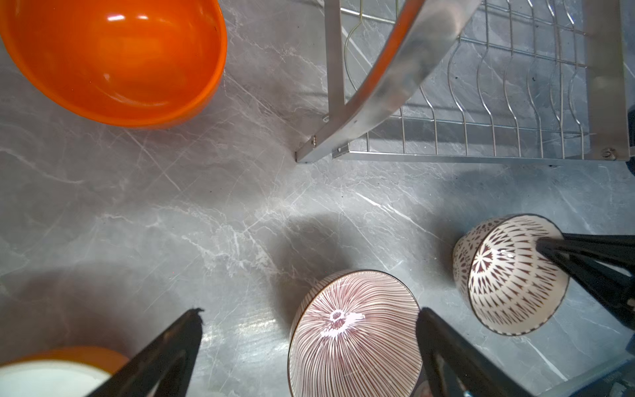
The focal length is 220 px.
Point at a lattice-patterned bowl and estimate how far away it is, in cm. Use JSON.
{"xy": [512, 286], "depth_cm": 24.6}
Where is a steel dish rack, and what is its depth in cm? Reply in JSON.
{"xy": [521, 95], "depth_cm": 30.7}
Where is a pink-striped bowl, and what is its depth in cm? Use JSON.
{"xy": [354, 350], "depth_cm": 20.6}
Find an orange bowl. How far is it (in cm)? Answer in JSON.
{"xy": [126, 61], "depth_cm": 15.7}
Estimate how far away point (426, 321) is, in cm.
9.2
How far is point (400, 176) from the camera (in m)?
0.246
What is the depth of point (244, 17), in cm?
20.4
